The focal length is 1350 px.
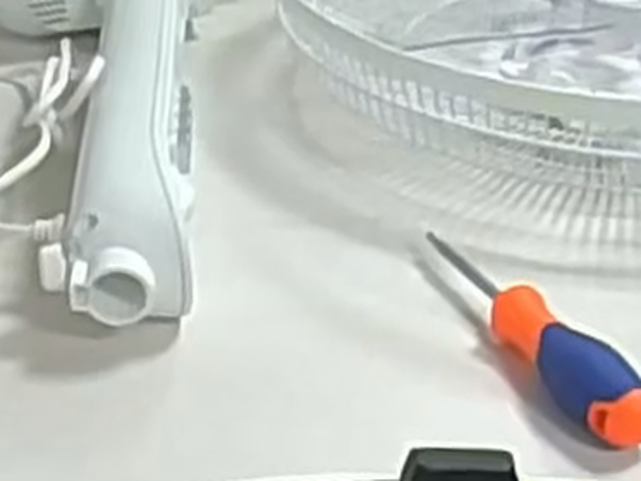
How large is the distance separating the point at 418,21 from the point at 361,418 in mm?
400

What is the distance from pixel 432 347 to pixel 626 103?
0.277m

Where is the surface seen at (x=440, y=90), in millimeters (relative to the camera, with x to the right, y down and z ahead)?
(74, -92, 838)

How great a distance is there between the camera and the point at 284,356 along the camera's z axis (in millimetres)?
638

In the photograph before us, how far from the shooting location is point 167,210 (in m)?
0.630

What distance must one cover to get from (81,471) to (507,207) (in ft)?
1.064

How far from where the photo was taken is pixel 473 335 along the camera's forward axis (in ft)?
2.131

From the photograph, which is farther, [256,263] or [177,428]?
[256,263]

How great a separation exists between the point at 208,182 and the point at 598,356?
0.271 m

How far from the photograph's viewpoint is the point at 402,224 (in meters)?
0.751

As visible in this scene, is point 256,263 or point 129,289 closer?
point 129,289

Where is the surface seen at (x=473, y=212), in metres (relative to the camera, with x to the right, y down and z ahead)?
(0.088, -0.016, 0.772)

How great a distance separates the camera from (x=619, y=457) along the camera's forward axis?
0.575 m

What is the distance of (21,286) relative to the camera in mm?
680

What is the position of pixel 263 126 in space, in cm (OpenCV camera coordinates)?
(-3.5, -7.1, 85.1)

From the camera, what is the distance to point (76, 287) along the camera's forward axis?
0.617 metres

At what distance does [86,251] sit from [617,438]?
0.253m

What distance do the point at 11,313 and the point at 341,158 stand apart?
24.4cm

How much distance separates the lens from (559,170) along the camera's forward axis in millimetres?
850

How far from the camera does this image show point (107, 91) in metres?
0.717
